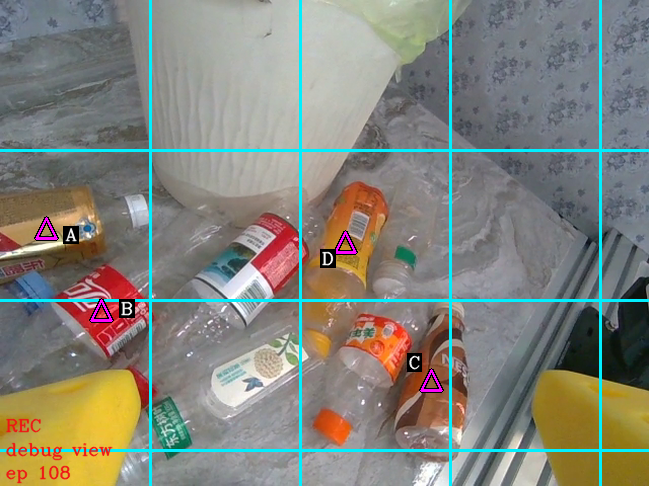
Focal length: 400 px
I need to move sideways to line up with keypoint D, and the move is 1.1cm right.
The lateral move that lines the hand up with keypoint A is 23.0cm left.
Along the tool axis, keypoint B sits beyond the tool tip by 17.1cm.
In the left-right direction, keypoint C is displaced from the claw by 8.6cm right.
